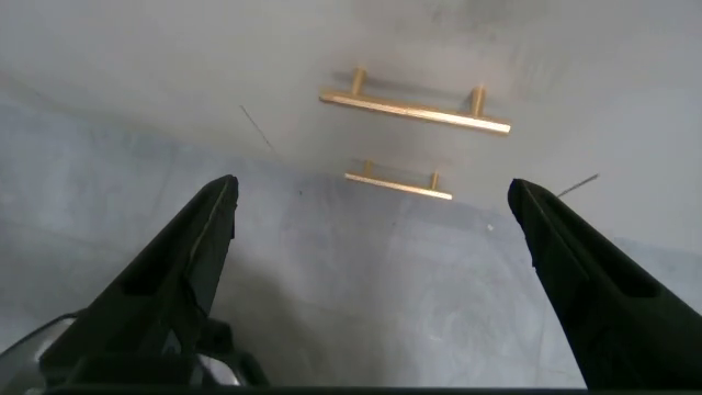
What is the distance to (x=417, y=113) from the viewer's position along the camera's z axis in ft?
0.955

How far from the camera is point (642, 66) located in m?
0.236

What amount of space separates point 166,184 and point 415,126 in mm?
580

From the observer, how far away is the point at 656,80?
0.806ft

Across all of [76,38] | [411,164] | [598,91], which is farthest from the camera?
[411,164]

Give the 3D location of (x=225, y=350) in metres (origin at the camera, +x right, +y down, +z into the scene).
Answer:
(-0.159, 0.195, 0.462)

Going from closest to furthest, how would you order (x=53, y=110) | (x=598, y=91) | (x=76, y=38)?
(x=598, y=91) < (x=76, y=38) < (x=53, y=110)

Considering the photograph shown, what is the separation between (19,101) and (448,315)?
0.869 m

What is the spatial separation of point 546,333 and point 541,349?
30 mm

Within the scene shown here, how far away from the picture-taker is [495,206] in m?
0.600

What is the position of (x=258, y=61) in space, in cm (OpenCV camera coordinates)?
(-8.3, -12.3, 33.0)

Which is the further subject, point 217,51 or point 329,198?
point 329,198

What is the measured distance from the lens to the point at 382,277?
26.48 inches

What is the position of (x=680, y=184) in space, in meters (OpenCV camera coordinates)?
(0.350, -0.013, 0.384)

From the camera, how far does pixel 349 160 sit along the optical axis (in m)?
0.533

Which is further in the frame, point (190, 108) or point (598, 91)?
point (190, 108)

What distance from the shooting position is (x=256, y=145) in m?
0.560

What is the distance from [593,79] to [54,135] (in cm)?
99.7

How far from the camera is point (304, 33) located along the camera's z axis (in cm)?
27.7

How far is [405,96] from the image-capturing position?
328mm

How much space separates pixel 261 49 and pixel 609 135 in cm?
31.4

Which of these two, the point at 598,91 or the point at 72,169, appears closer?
the point at 598,91

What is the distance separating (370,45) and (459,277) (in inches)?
19.90
